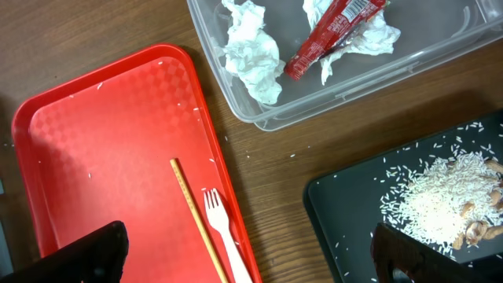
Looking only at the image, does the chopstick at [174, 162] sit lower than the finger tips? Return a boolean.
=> False.
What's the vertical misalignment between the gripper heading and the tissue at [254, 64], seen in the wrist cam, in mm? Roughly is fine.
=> Up 29 mm.
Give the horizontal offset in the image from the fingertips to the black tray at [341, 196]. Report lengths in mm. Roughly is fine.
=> Right 113 mm.
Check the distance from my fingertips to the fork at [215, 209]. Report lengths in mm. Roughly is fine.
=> 247 mm.
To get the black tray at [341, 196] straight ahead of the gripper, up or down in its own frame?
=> Down.
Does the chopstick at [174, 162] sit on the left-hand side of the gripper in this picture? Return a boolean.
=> True
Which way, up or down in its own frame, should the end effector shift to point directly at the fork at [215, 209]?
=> Down.
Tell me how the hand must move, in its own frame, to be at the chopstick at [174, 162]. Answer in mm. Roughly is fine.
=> Left 104 mm, down 100 mm and forward 231 mm.
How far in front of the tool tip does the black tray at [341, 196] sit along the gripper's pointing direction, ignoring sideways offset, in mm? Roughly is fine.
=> 186 mm.
